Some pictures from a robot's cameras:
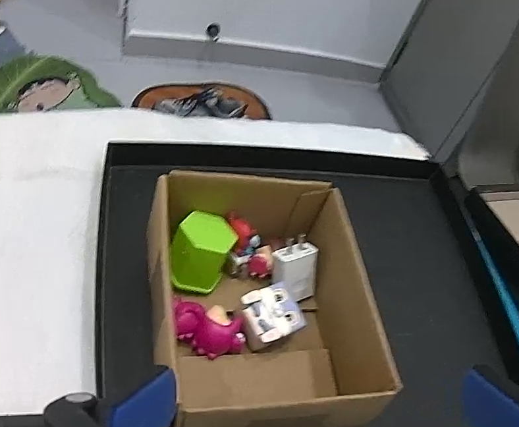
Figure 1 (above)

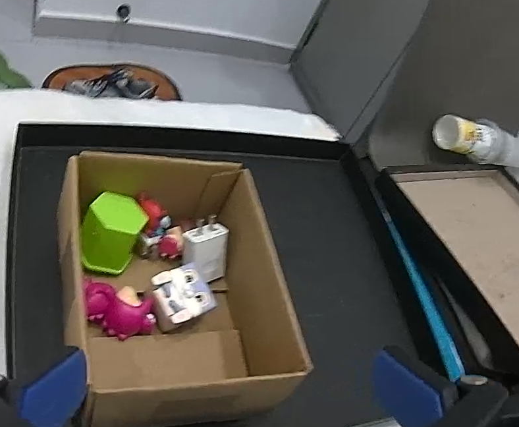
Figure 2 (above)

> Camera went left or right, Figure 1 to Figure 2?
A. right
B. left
A
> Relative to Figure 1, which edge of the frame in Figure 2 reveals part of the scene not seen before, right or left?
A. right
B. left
A
